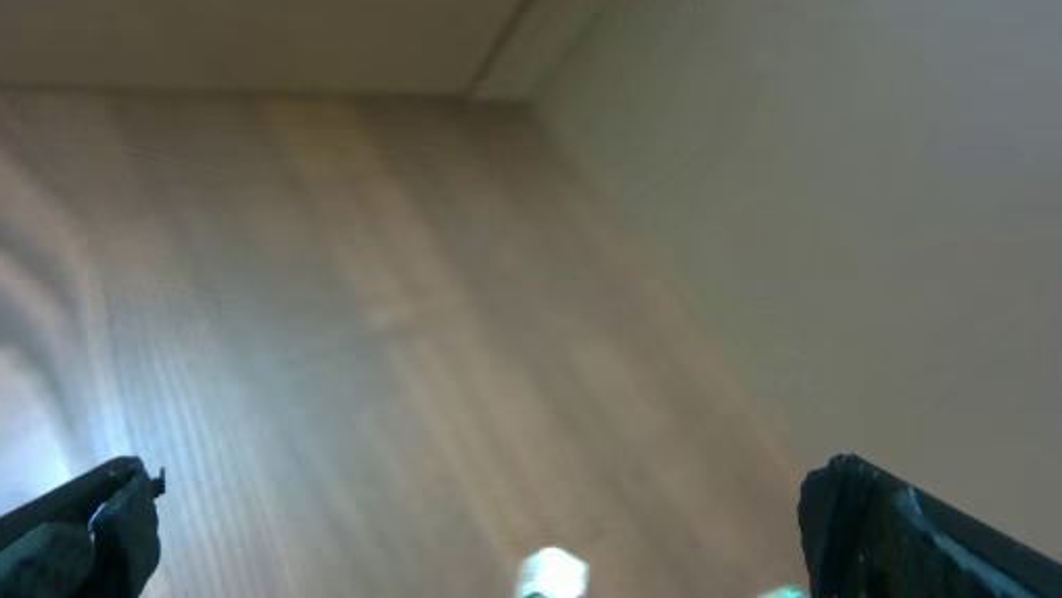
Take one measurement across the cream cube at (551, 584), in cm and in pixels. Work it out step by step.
Physical size ≈ 4.1 cm
Opposite edges: (521, 577), (584, 592)
Size in pixels = √((584 - 521)² + (592 - 577)²) = 65 px
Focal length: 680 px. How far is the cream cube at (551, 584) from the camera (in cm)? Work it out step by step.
Distance from the camera = focal length × physical size / size in pixels = 680 × 4.1 / 65 = 42.9 cm
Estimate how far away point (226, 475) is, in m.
0.399
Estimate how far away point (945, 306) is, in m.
0.576
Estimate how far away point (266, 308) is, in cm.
48.6
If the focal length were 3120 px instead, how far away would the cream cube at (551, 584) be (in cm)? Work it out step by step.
Distance from the camera = focal length × physical size / size in pixels = 3120 × 4.1 / 65 = 196.8 cm
